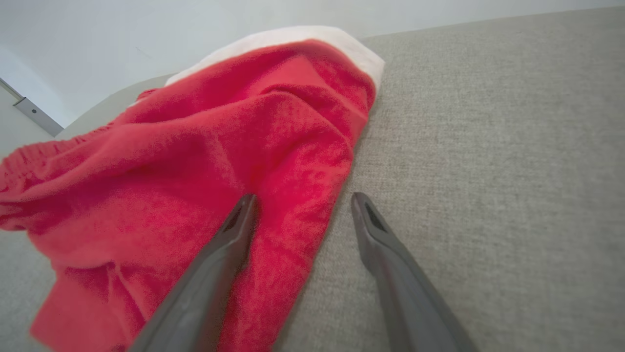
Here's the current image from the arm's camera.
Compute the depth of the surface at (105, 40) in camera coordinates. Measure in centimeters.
approx. 52.6 cm
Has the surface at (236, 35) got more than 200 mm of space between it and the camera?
yes
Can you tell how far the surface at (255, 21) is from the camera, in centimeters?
approx. 41.5 cm
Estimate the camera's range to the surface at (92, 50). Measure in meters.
approx. 0.558 m
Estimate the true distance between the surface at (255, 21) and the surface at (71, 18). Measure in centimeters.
approx. 46.9 cm
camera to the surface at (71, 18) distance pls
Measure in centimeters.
approx. 50.4 cm
